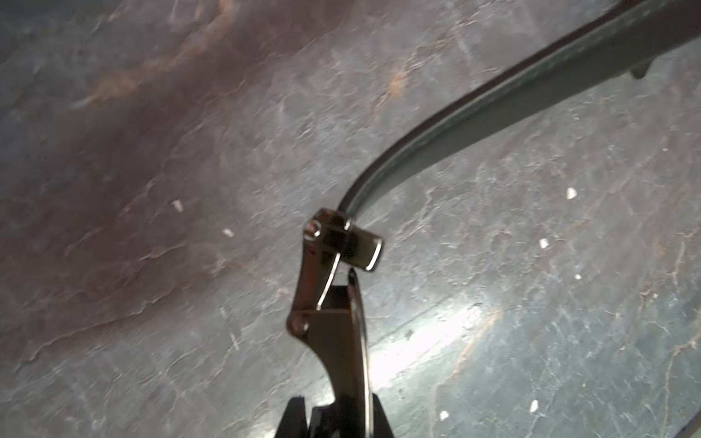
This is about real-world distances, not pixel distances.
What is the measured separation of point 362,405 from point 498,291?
19.6 cm

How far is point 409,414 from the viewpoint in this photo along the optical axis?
7.99 inches

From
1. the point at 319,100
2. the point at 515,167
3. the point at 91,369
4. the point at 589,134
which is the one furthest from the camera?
the point at 589,134

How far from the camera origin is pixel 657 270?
295 mm

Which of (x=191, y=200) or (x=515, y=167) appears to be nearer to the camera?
(x=191, y=200)

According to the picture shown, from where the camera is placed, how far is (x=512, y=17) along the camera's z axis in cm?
25.5

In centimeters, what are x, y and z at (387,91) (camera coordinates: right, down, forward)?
(2.4, -7.9, 21.3)

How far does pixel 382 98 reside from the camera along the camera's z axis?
0.212 m

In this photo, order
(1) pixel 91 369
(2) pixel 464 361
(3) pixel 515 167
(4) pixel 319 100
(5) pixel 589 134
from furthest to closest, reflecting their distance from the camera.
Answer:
1. (5) pixel 589 134
2. (3) pixel 515 167
3. (2) pixel 464 361
4. (4) pixel 319 100
5. (1) pixel 91 369

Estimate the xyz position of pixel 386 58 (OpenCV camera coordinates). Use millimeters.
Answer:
(23, -100, 215)

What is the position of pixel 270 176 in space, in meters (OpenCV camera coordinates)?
(-0.048, -0.023, 0.183)

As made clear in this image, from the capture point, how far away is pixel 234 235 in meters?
0.173

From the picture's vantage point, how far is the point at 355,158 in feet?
0.664

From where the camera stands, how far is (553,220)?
257 mm

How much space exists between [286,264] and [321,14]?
0.148m

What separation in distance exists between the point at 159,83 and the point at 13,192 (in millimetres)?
85

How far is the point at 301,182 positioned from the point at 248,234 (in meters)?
0.043

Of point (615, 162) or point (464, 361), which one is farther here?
point (615, 162)

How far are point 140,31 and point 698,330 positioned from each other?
501 mm

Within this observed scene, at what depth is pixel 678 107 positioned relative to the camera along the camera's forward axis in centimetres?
31.6

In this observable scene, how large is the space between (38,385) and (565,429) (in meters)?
0.347

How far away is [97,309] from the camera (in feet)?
0.486
